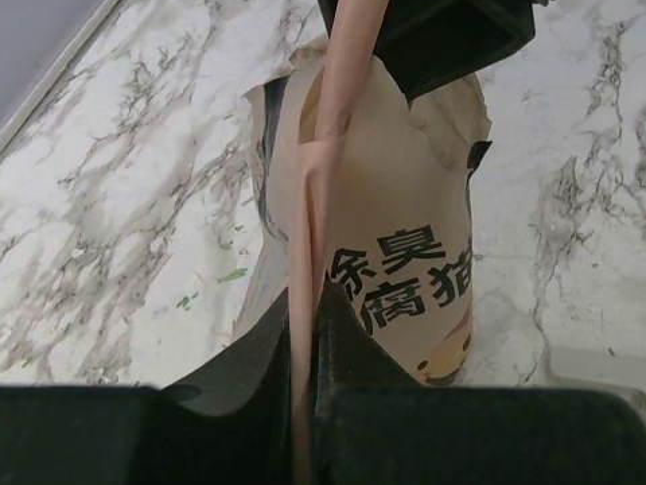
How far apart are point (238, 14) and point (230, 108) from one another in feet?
0.40

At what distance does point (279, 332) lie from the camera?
0.340 feet

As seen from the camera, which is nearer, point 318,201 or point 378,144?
point 318,201

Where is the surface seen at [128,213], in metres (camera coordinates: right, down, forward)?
(-0.168, -0.025, 0.461)

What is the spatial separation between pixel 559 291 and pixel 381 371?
1.013 ft

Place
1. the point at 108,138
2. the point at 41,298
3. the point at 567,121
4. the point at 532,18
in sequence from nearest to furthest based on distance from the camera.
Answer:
the point at 532,18 < the point at 567,121 < the point at 41,298 < the point at 108,138

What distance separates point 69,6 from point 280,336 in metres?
0.61

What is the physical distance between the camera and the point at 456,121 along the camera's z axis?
172 millimetres

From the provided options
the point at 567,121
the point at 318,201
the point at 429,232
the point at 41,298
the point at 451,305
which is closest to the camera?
the point at 318,201

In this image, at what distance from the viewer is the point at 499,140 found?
411mm

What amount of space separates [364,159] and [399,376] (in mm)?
69

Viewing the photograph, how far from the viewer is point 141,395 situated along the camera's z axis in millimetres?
34

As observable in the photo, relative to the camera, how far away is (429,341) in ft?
0.71

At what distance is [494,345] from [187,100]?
35.2 cm

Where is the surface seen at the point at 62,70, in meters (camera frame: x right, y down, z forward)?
(-0.277, -0.183, 0.561)

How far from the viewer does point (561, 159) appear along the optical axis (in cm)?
39.3

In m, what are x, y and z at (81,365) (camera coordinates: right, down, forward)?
(-0.185, 0.094, 0.409)

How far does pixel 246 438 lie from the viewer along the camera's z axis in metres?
0.05

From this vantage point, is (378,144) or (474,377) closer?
(378,144)

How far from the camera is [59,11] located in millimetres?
569

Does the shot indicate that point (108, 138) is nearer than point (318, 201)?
No

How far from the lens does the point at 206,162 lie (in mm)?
466

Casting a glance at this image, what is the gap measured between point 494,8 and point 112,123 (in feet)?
1.50
